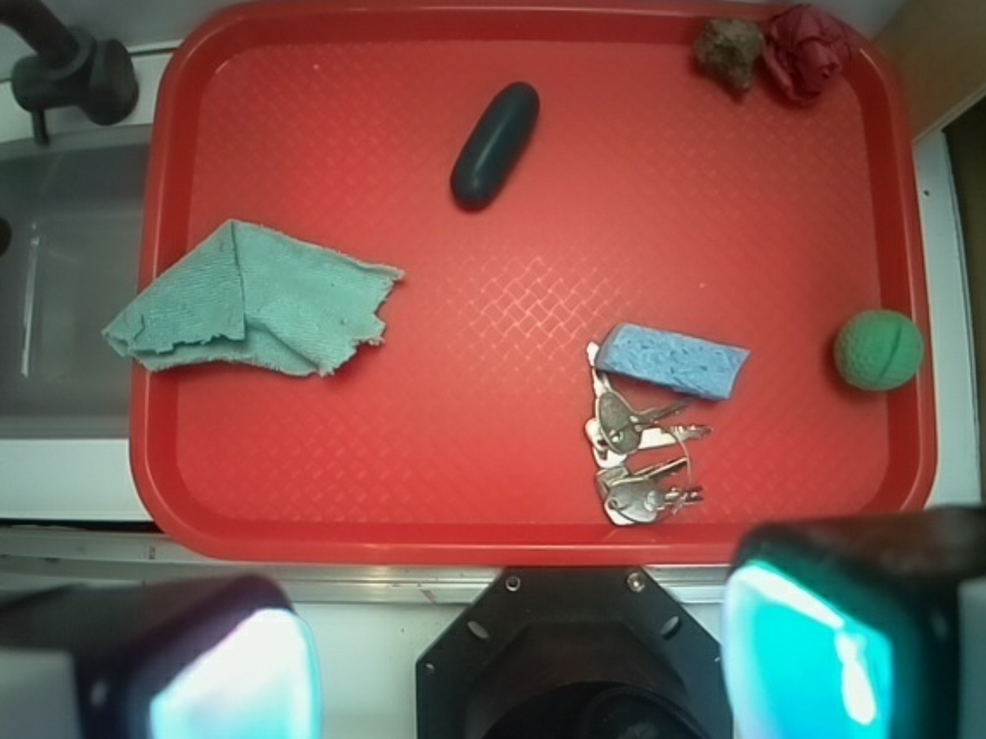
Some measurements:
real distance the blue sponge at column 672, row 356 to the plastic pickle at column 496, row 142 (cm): 13.6
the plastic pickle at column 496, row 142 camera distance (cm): 27.8
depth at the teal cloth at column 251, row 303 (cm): 27.5
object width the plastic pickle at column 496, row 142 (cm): 2.6
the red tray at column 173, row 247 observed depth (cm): 28.3
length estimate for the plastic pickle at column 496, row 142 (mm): 70
